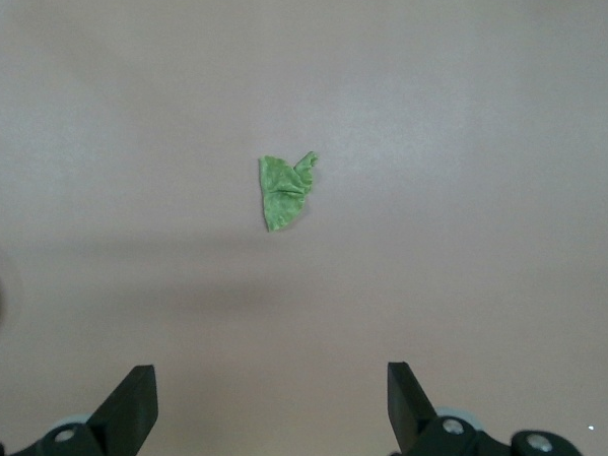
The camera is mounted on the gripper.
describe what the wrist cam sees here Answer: A single green, leaf-like piece lies on a plain, pale beige-grey surface with soft reflections. Two black gripper fingers show at the bottom left and bottom right. The rest of the surface is mostly empty.
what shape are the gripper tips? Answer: They're angular and wedge-like, with straight vertical inner edges.
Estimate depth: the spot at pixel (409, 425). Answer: About 4.7 inches from the camera.
